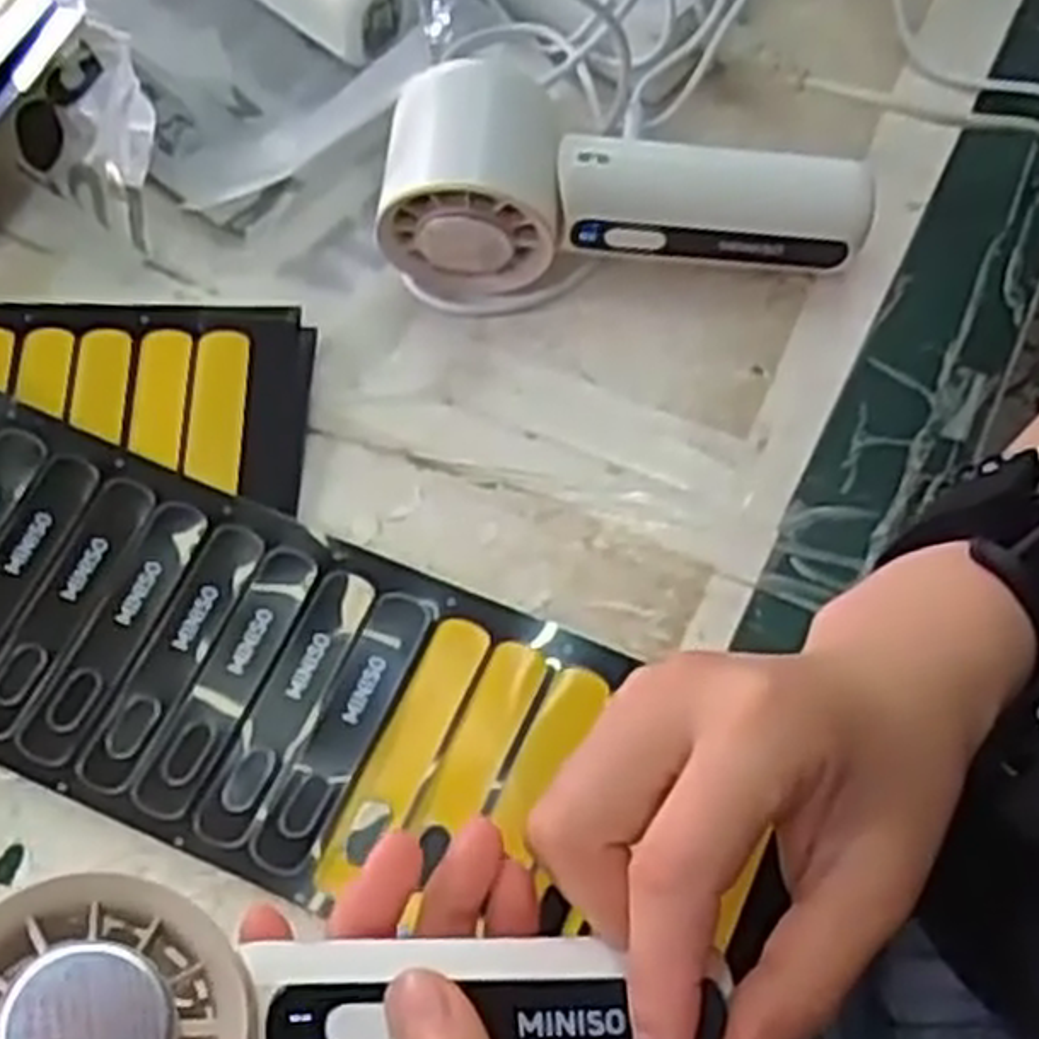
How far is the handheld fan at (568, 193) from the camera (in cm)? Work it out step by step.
Edges: (379, 183), (874, 183)
Physical span: about 15.9 cm
Span in pixels = 874 - 379 = 495 px
Focal length: about 1320 px
Depth = focal length * physical span / span in pixels = 1320 * 15.9 / 495 = 42.4 cm
